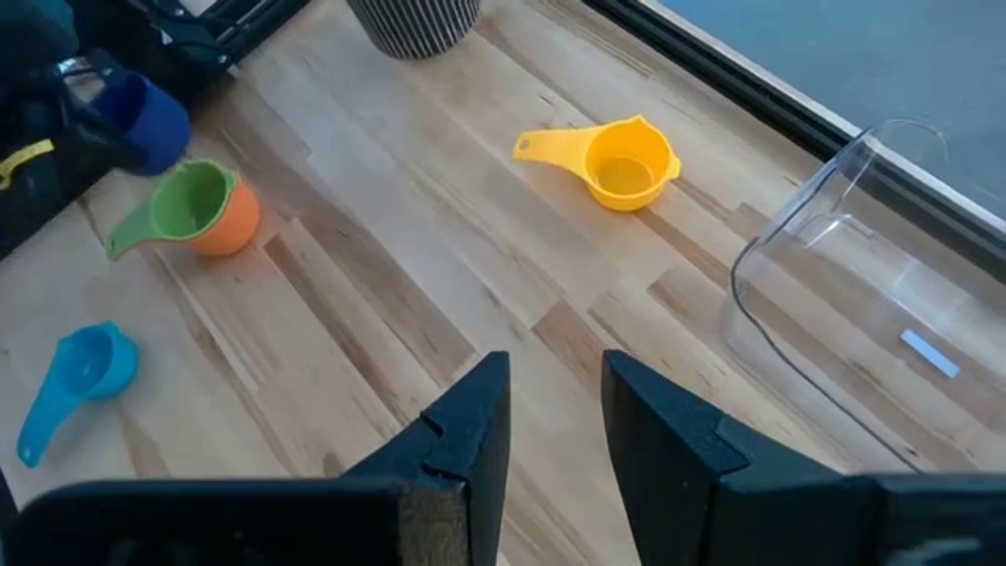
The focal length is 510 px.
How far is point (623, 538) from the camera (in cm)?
36.7
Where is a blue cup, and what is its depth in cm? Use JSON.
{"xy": [134, 104], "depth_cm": 40.8}
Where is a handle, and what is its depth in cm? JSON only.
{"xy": [54, 406], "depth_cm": 44.7}
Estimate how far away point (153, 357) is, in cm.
48.3
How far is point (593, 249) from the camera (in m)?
0.44
